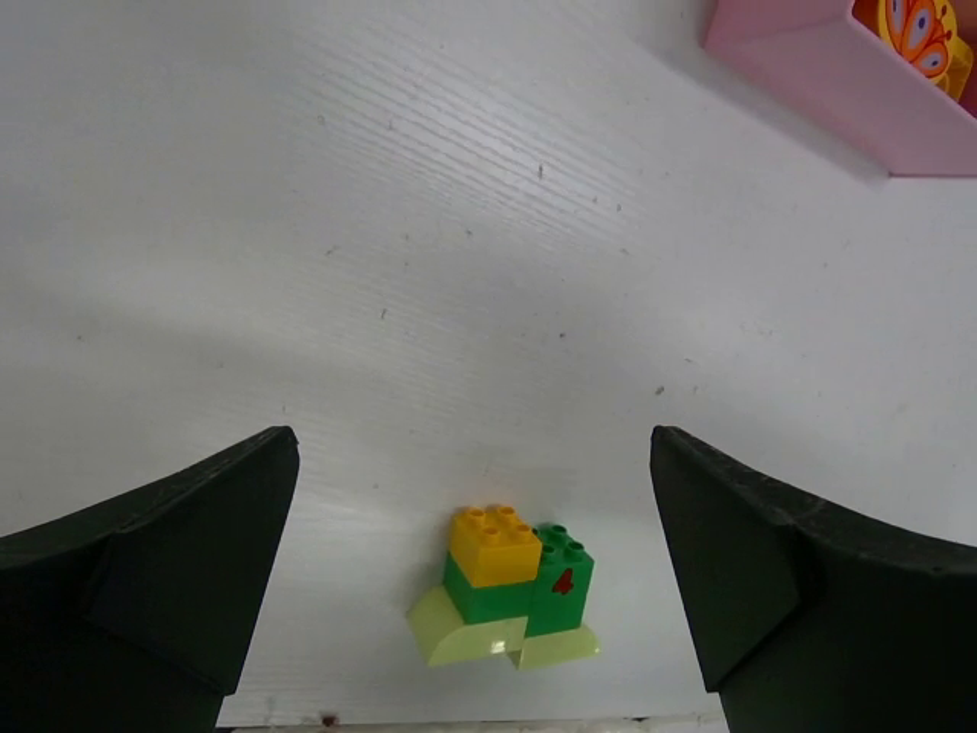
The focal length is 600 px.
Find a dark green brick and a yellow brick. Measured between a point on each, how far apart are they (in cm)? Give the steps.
Dark green brick: at (561, 587), depth ≈ 28.1 cm
Yellow brick: at (496, 548), depth ≈ 25.8 cm
Offset across the image ≈ 3.9 cm
Depth offset = 28.1 − 25.8 = 2.3 cm
Straight-line distance = √(offset across the image² + depth offset²) = √(3.9² + 2.3²) = 4.5 cm
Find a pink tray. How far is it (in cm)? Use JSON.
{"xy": [805, 49], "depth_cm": 23.0}
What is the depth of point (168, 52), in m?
0.18
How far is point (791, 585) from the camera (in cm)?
8.1
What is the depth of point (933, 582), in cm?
5.5
